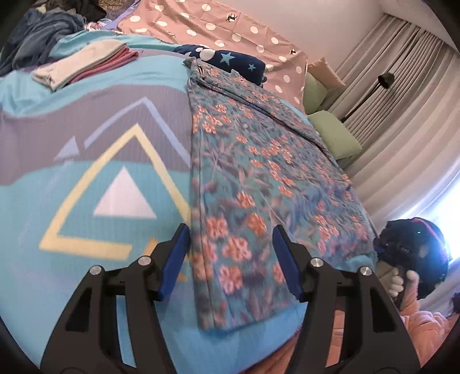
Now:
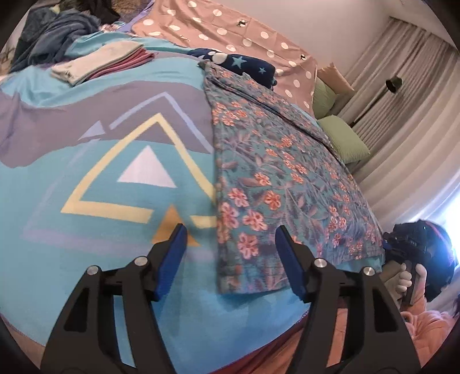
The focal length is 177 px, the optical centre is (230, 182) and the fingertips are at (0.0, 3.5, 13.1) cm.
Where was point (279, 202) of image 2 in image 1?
[264, 224]
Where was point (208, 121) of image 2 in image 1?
[189, 130]
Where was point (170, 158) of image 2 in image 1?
[149, 181]
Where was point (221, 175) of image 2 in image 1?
[199, 200]
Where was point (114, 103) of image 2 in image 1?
[93, 112]
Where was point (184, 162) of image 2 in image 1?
[164, 185]
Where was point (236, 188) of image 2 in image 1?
[213, 216]
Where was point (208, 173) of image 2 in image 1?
[187, 197]
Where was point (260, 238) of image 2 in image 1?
[244, 268]
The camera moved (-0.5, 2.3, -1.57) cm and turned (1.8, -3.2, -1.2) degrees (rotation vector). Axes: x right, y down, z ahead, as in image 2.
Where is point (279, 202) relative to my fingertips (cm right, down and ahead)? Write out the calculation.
In image 1: (264, 224)
Lens distortion: small
Without the rotation = (264, 224) rotated by (-1.8, 3.2, 1.2) degrees = (274, 231)
Disparity in y = 231 - 202 = 29 px
Pixels from centre = 231 - 182 = 49 px
Depth = (focal length * move down - pixels from centre * move ahead) / disparity = (177 * 2.3 - 49 * (-1.57)) / 29 = (407.1 - (-76.93)) / 29 = 484.03 / 29 = 16.7 cm
Right of the camera ~ 4.8 cm
Down from the camera ~ 1.9 cm
Offset = (right, down, depth) - fingertips = (4.8, 1.9, 16.7) - (0.0, 3.5, 13.1) = (4.8, -1.6, 3.6) cm
Between the fingers? no
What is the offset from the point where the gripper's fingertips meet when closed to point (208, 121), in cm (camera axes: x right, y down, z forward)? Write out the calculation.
In image 1: (189, 130)
Lens distortion: small
Without the rotation = (189, 130) rotated by (-1.8, 3.2, 1.2) degrees = (201, 136)
Disparity in y = 136 - 121 = 15 px
Pixels from centre = 136 - 182 = -46 px
Depth = (focal length * move down - pixels from centre * move ahead) / disparity = (177 * 2.3 - (-46) * (-1.57)) / 15 = (407.1 - 72.22) / 15 = 334.88 / 15 = 22.3 cm
Right of the camera ~ -2.8 cm
Down from the camera ~ -8.0 cm
Offset = (right, down, depth) - fingertips = (-2.8, -8.0, 22.3) - (0.0, 3.5, 13.1) = (-2.8, -11.5, 9.2) cm
Between the fingers? no
